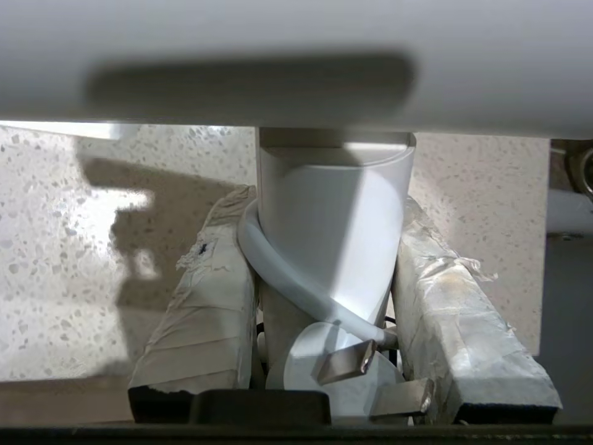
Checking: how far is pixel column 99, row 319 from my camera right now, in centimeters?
21.2 centimeters
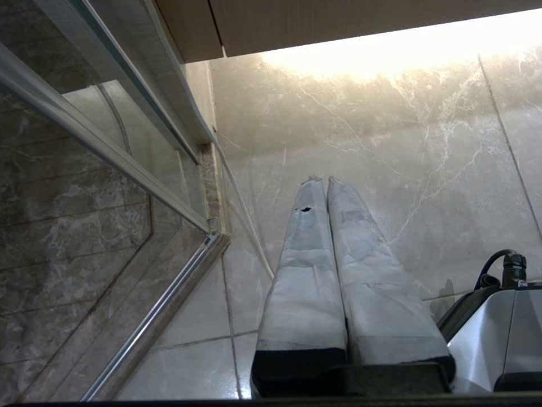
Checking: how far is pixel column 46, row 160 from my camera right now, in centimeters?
62.5 centimeters
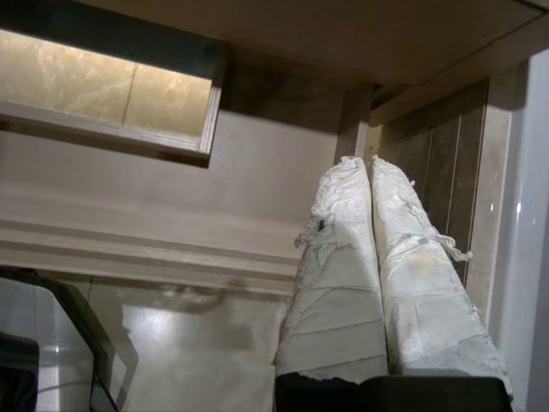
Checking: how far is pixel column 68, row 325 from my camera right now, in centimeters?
76.9 centimeters
